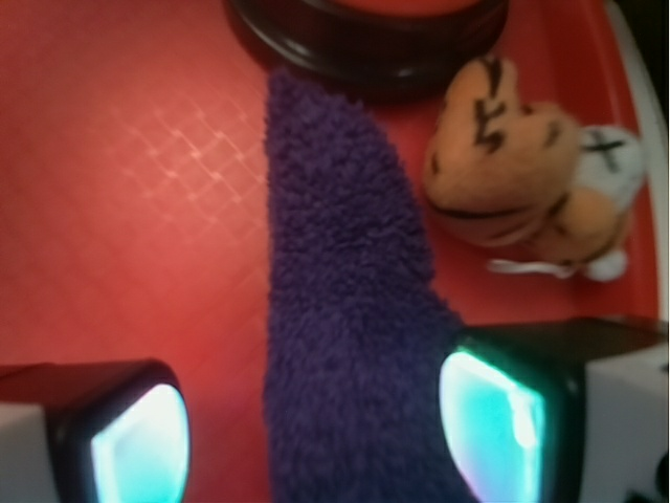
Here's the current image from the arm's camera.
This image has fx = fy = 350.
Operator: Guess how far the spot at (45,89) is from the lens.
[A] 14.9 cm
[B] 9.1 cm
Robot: B
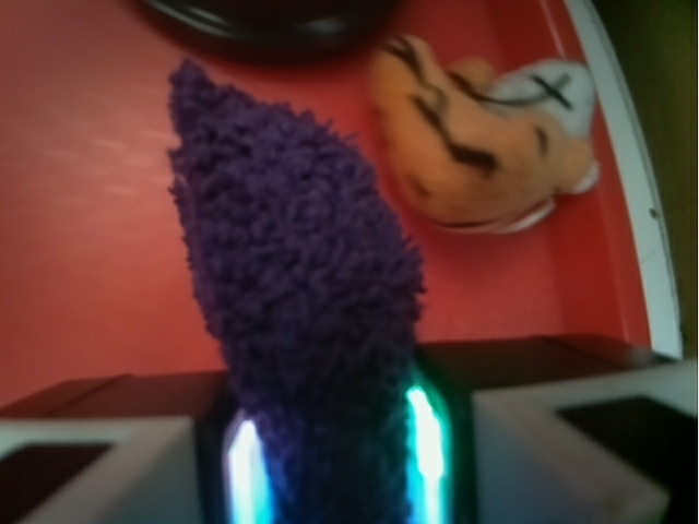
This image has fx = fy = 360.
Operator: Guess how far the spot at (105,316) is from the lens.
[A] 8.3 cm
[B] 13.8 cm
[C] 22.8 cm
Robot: A
